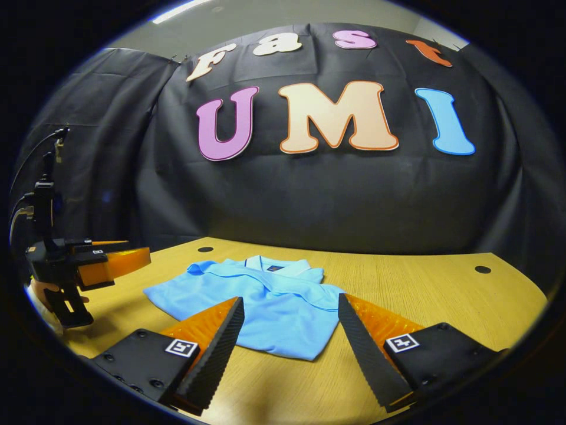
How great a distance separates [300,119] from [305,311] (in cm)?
57.6

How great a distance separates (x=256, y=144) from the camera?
586 mm

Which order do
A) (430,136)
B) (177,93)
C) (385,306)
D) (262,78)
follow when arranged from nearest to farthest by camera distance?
1. (385,306)
2. (430,136)
3. (262,78)
4. (177,93)

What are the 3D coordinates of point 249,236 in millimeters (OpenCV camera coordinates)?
(-118, 95, 656)

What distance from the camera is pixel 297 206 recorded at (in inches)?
22.77

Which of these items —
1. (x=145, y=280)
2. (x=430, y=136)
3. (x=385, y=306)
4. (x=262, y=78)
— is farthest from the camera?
(x=262, y=78)

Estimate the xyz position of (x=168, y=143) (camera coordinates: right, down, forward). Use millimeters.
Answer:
(-529, -363, 706)

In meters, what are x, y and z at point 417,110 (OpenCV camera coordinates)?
(0.425, -0.379, 0.406)

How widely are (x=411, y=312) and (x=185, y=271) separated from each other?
496mm

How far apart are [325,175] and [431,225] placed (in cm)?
37.5

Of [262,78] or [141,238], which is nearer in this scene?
[262,78]

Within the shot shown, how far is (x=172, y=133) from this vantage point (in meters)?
0.69

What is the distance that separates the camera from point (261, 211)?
621 millimetres

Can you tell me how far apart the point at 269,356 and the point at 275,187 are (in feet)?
1.68

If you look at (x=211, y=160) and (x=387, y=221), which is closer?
(x=387, y=221)

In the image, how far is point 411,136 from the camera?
1.412 ft

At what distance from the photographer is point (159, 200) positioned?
74.5 centimetres

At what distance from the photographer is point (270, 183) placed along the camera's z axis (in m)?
0.59

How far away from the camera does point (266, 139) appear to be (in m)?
0.57

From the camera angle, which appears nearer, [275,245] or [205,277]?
[205,277]

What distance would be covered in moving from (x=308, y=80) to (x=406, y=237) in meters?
0.68

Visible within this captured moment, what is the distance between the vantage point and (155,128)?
73.6cm

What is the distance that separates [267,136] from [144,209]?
0.72m
